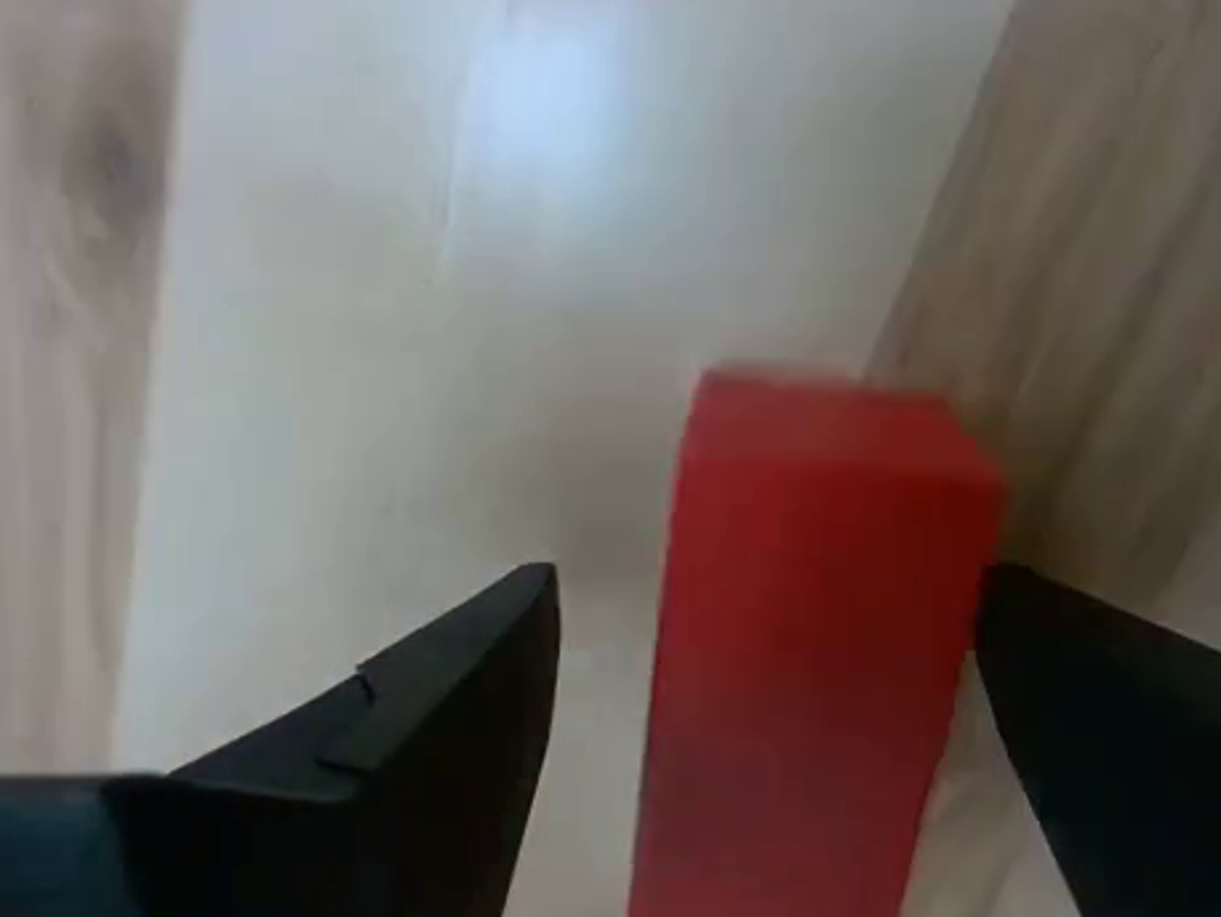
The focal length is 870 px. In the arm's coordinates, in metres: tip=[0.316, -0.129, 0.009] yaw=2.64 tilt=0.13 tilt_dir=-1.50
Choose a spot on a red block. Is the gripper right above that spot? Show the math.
Red block: pixel (811, 638)
Spot straight below the gripper: (764, 608)
Offset right in the image ≈ 0.005 m
Offset up in the image ≈ 0.006 m, ignoring height (the point only appears below the landing spot because of the viewpoint)
Image right, in the arm's axes = (cos(yaw), sin(yaw)) = (cos(2.64), sin(2.64)) = (-0.877, 0.481)
Image up, in the arm's axes = (-sin(yaw), cos(yaw)) = (-0.481, -0.877)
Move = offset right × image right + offset up × image up = 0.005 × (-0.877, 0.481) + 0.006 × (-0.481, -0.877) = (-0.007, -0.003) m
Goal = tip + move = (0.316, -0.129) + (-0.007, -0.003) = (0.309, -0.132) m
Distance to move = √((-0.007)² + (-0.003)²) = 0.008 m
Lined up (within 0.02 m)? 0.008 < 0.02, so yes
